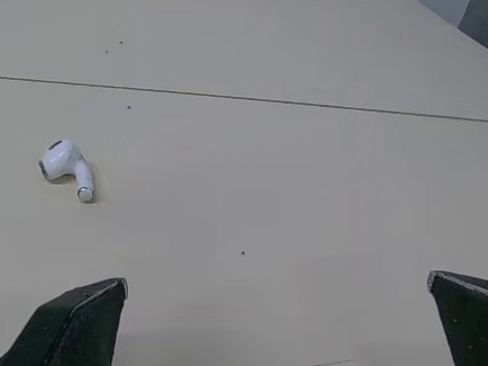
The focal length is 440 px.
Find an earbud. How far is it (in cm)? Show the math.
Location: (62, 160)
Edges: (45, 152), (93, 181)
Apparent span = sqrt((93 - 45)^2 + (181 - 152)^2) = 56 px
True span ≈ 2.2 cm
Distance = focal length * true span / apparent span = 440 * 2.2 / 56 = 17.3 cm
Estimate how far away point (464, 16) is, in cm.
63.8
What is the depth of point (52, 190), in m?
0.18
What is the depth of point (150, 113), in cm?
23.5
